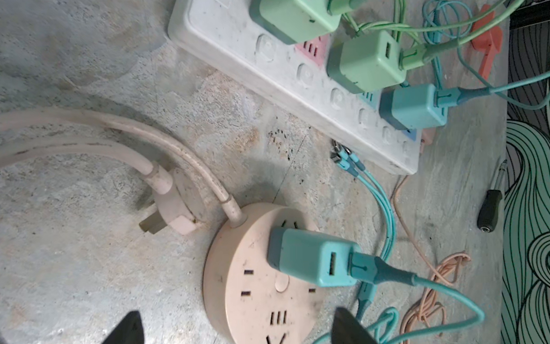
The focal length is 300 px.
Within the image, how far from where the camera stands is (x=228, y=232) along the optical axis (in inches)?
8.32

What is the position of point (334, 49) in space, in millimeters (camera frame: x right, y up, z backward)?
(47, 94, -251)

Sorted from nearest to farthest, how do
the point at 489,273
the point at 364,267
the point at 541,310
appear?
the point at 364,267 → the point at 489,273 → the point at 541,310

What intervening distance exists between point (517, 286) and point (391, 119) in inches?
25.16

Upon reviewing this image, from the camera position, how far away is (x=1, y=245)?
0.443ft

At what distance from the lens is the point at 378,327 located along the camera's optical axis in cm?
35.1

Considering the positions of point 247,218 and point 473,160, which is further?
point 473,160

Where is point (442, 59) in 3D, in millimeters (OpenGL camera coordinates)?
(251, 161, -485)

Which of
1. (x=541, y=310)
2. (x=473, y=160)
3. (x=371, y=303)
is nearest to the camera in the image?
(x=371, y=303)

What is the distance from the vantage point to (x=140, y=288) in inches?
7.21

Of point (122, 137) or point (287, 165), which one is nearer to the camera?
point (122, 137)

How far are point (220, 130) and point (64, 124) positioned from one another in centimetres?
10.2

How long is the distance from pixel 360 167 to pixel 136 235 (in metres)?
0.24

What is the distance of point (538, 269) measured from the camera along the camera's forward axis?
708 mm

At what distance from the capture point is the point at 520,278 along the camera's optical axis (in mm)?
727

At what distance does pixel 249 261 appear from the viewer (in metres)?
0.20

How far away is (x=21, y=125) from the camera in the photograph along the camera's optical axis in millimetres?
124

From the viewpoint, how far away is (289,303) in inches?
9.10

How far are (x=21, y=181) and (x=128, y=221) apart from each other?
59 mm

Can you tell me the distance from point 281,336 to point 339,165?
15.5 cm

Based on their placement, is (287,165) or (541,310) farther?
(541,310)

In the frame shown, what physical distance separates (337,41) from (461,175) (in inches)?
15.09

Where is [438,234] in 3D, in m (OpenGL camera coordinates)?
(0.231, -0.083, -0.476)
